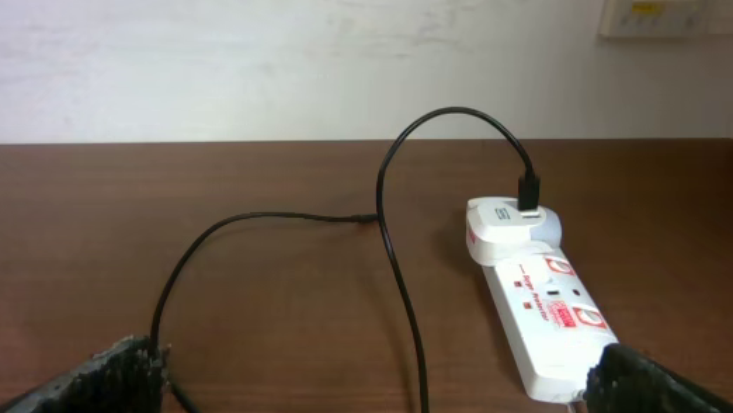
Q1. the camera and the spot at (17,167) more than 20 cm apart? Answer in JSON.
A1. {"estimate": true}

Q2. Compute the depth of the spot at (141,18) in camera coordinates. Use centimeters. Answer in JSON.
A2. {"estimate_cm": 53.4}

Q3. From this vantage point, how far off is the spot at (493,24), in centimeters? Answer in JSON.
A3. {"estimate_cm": 54.9}

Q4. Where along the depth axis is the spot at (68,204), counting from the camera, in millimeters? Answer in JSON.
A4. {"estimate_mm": 479}

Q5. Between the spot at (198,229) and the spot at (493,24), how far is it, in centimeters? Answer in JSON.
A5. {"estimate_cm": 41.5}

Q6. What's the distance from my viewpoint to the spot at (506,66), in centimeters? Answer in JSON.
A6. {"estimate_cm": 57.6}

